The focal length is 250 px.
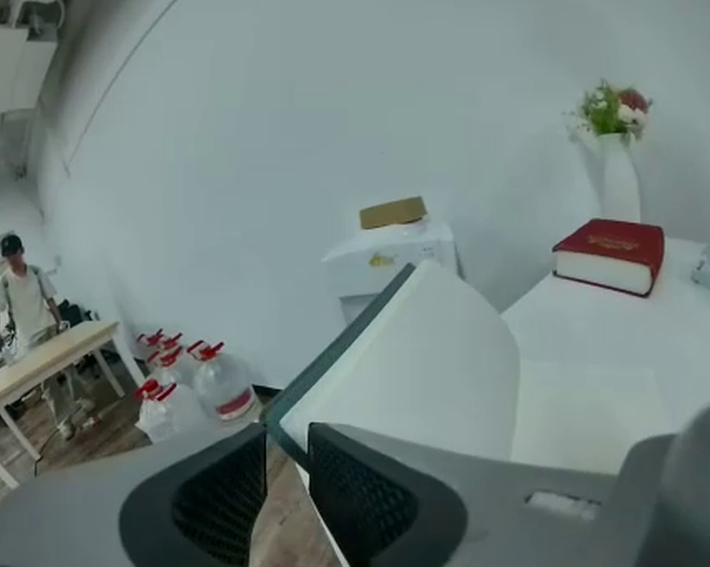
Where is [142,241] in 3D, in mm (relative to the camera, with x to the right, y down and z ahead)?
(-1413, -306, 1305)

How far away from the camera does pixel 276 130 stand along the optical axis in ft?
2.700

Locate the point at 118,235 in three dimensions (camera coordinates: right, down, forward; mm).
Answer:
(-1759, -402, 1369)

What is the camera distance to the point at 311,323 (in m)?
1.129

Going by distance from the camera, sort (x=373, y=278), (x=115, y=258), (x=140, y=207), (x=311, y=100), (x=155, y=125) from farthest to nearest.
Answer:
(x=115, y=258) > (x=140, y=207) > (x=155, y=125) > (x=311, y=100) > (x=373, y=278)

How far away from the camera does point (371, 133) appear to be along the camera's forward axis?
75.6cm

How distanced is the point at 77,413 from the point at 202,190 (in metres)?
2.424

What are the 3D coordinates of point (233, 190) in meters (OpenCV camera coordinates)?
(-0.509, -0.415, 0.970)

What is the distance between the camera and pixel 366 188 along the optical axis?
0.832 meters

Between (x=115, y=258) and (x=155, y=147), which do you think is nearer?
(x=155, y=147)

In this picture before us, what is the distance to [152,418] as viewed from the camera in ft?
2.547

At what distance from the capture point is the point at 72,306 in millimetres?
2254

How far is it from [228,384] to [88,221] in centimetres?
210.7

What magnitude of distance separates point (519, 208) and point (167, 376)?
5.325 feet

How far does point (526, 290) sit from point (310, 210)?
0.803 m

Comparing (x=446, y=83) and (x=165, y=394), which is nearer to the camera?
(x=446, y=83)

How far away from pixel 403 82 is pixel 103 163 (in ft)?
6.515

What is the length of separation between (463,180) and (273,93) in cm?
71.6

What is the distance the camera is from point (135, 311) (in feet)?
5.519

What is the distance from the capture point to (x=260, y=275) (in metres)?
1.104

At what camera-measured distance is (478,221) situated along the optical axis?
77.5 centimetres

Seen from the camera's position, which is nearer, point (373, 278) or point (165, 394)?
point (373, 278)

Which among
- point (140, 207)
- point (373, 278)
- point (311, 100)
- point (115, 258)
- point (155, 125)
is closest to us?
point (373, 278)
